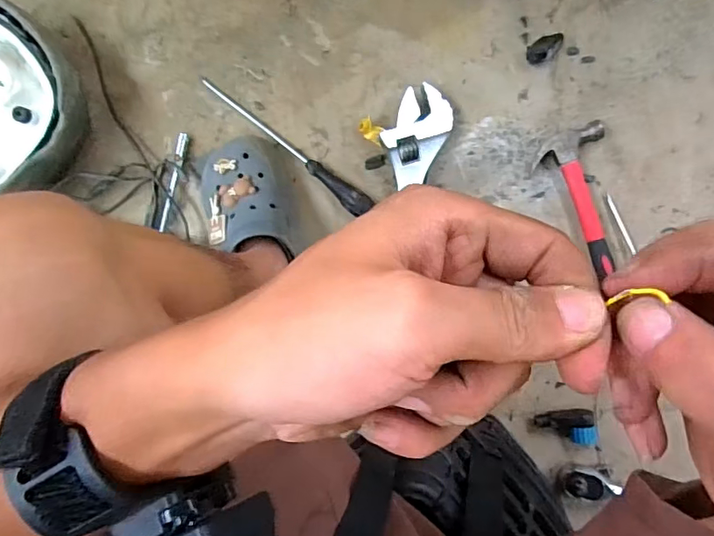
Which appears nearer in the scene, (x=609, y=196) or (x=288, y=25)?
(x=609, y=196)

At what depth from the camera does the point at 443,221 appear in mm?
144

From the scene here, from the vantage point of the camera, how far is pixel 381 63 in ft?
2.17

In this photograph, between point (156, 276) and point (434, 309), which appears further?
point (156, 276)

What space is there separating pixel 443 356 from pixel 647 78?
2.115 ft

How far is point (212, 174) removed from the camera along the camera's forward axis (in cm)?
63.8

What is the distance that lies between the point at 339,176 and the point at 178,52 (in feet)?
0.93

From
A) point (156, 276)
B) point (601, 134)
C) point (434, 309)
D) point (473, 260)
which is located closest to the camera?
point (434, 309)

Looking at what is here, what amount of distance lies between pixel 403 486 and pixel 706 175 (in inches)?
20.17

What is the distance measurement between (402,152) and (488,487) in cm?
38.6

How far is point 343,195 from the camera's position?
2.124 feet

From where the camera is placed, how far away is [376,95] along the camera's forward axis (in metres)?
0.66

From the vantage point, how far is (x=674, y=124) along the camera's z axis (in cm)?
60.5

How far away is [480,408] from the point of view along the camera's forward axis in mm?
144

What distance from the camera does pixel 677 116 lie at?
1.984 feet

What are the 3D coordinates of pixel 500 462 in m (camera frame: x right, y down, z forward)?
(0.148, 0.201, 0.516)

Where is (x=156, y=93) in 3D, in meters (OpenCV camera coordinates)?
(-0.271, -0.237, 0.701)

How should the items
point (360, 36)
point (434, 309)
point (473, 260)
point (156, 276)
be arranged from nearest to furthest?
point (434, 309) → point (473, 260) → point (156, 276) → point (360, 36)

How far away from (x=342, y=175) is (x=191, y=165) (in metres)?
0.21

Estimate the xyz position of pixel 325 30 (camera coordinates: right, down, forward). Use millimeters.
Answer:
(-42, -315, 675)

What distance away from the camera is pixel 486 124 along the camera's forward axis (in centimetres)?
64.1

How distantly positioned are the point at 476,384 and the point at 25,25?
73.7 centimetres

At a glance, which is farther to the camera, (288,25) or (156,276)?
(288,25)
